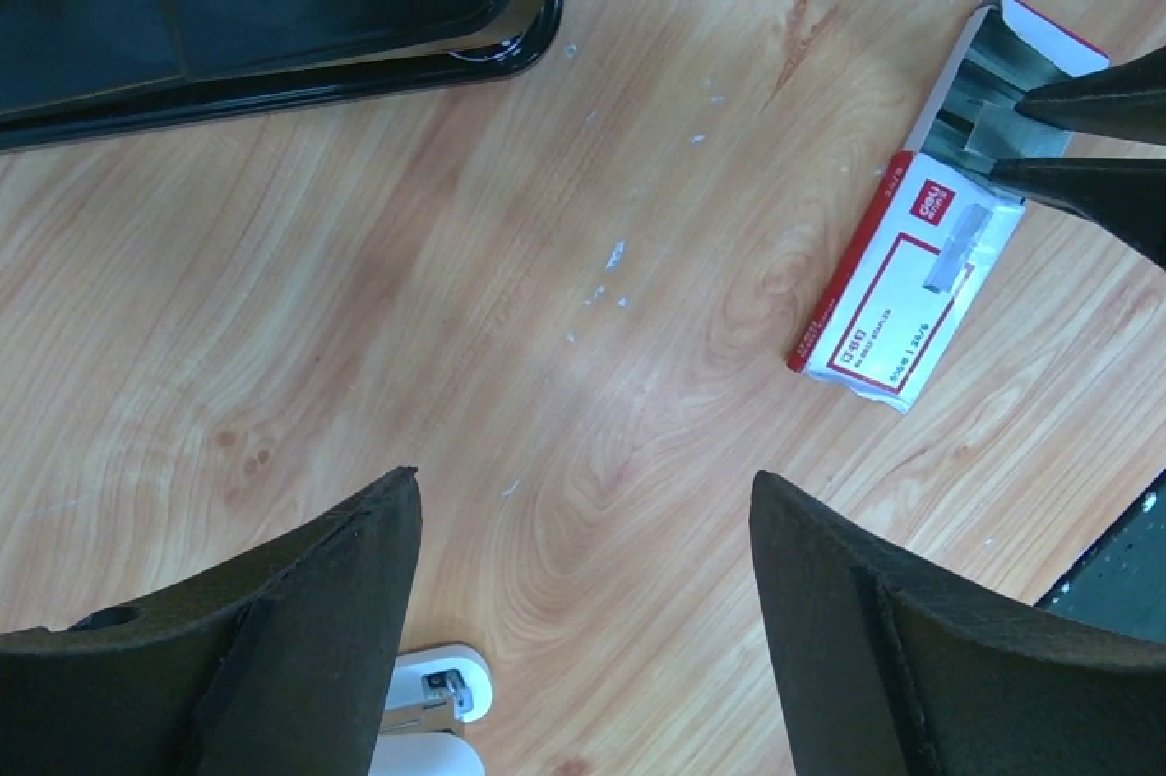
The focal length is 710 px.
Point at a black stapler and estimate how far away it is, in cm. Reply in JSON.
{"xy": [12, 74], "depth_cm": 12.9}
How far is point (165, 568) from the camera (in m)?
0.221
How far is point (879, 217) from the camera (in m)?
0.197
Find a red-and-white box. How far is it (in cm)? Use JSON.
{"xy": [938, 226], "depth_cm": 19.7}
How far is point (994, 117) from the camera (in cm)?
19.0
